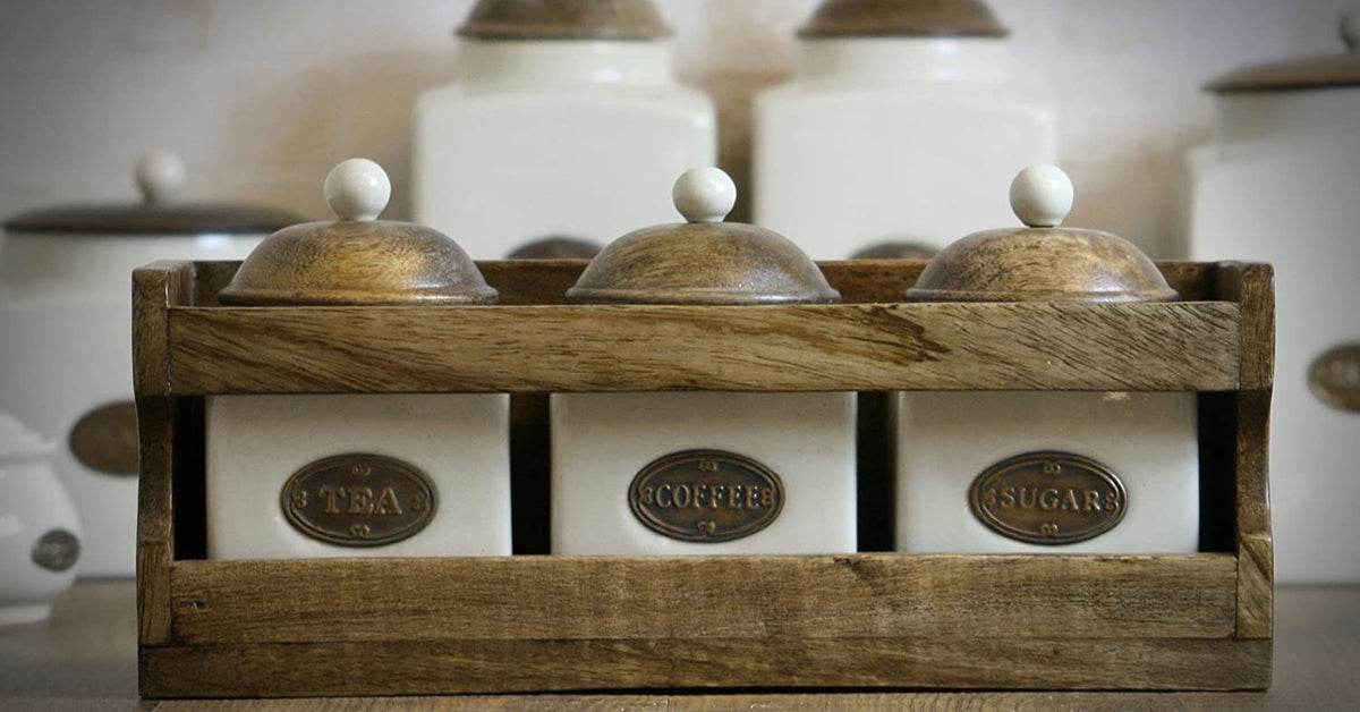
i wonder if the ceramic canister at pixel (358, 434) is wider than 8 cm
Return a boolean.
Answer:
True
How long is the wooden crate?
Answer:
Around 37.6 cm long.
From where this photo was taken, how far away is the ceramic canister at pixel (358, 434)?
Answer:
81.4 cm from the camera.
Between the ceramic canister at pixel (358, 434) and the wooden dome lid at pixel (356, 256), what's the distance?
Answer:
Straight line: 6.0 cm.
